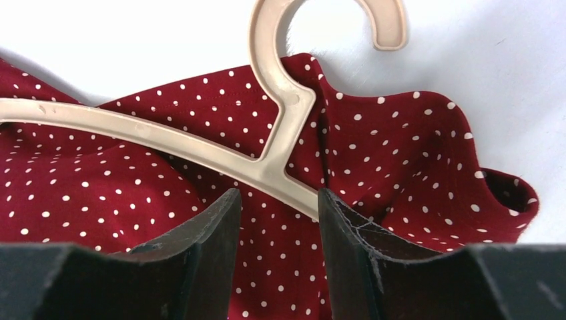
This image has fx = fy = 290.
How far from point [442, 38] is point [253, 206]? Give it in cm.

Roughly 13.7cm.

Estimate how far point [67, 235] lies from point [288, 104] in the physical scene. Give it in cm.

They're about 13.8cm apart.

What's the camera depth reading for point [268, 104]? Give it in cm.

That's 16.6cm.

